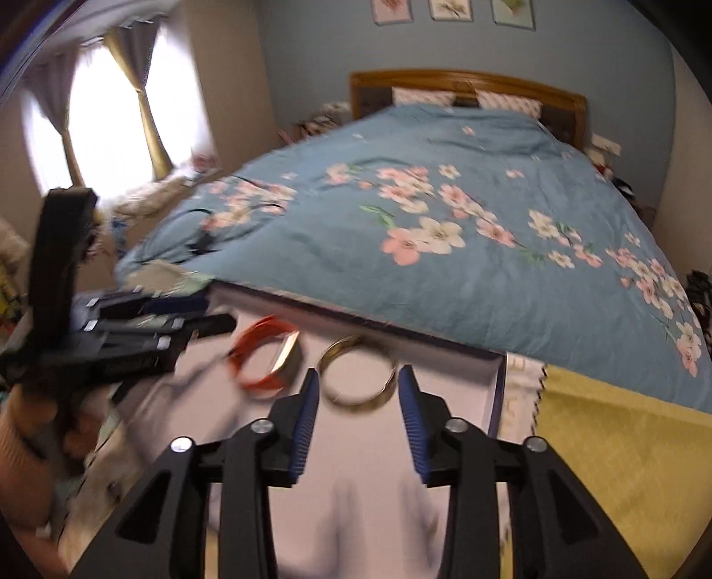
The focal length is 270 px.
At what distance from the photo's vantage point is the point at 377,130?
4.107ft

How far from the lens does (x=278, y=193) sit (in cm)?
80.4

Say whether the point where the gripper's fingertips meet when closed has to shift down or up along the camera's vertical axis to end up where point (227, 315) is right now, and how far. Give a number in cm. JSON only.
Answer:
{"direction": "up", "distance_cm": 3.2}

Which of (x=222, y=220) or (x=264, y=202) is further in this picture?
(x=264, y=202)

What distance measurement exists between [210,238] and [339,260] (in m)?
0.43

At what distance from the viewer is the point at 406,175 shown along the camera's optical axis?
0.61 m

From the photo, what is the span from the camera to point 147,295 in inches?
6.83

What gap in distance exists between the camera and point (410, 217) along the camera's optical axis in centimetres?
47.4

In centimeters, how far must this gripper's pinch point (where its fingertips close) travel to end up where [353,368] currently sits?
8.5

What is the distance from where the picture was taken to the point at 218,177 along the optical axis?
1994 millimetres

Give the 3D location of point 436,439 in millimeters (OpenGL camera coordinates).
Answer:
(24, -40, -75)

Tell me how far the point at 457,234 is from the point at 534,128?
1.40 meters

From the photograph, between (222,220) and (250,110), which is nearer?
(222,220)

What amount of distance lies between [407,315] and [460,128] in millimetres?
1376

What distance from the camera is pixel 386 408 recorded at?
7.40 inches

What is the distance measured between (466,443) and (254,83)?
3.00 meters

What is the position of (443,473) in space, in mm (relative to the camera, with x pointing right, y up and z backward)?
(24, -46, -64)

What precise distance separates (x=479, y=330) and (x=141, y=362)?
0.35m

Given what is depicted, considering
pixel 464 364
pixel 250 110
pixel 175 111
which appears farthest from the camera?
pixel 250 110

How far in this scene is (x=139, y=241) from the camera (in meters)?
1.53

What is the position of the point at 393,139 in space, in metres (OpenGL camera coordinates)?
(0.134, 0.635, -0.884)

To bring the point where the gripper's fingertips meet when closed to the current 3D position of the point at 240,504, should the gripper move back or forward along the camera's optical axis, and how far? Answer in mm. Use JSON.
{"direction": "back", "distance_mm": 82}

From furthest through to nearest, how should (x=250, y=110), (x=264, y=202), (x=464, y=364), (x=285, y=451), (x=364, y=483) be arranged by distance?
(x=250, y=110) → (x=264, y=202) → (x=464, y=364) → (x=364, y=483) → (x=285, y=451)

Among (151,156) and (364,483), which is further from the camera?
(151,156)

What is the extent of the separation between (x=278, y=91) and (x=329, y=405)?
9.808 feet

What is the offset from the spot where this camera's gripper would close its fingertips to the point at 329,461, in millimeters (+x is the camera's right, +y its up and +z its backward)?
(-20, -67, -35)

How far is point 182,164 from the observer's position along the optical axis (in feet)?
6.25
